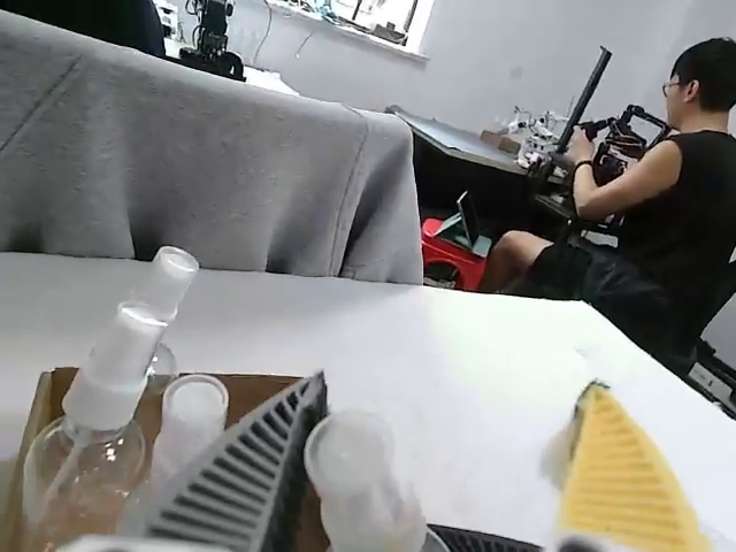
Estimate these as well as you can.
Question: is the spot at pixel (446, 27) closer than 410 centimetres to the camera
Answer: Yes

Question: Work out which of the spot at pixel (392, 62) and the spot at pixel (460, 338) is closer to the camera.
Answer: The spot at pixel (460, 338)

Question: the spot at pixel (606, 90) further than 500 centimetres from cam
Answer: No

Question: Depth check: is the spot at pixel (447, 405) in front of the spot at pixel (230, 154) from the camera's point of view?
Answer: Yes

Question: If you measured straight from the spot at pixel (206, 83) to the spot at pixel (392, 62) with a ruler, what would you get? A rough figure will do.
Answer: 229 centimetres

